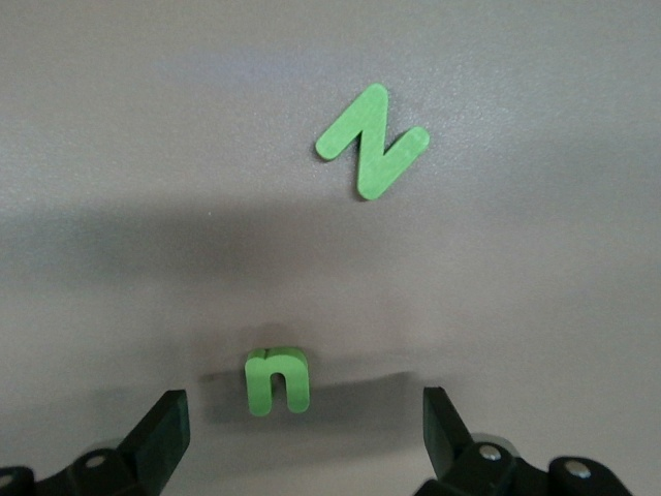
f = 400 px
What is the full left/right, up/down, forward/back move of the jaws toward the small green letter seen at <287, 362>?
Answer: 0.6 cm to the left, 2.0 cm up and 1.4 cm back
